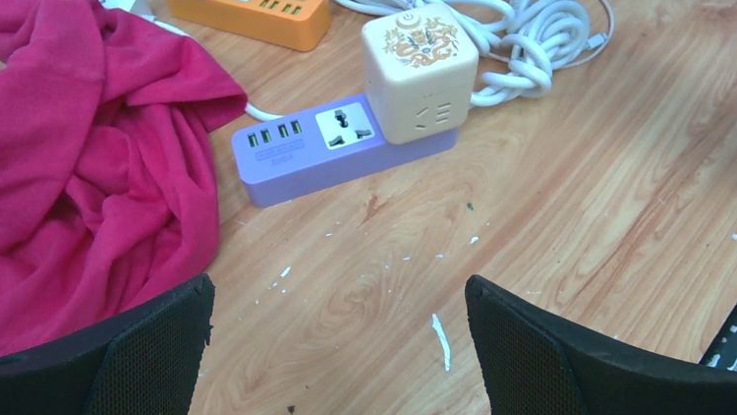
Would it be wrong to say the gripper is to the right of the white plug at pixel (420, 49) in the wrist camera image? yes
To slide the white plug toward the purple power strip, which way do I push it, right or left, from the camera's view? left
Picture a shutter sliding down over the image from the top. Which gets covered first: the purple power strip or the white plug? the white plug
